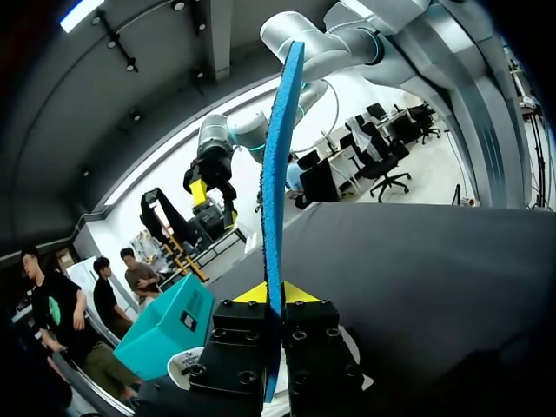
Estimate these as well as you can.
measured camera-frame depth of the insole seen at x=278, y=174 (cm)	7.6
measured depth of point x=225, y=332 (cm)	6.8
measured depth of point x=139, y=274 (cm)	180.5
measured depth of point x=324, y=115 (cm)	329.2
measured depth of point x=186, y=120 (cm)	249.9
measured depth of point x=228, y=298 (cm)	57.9
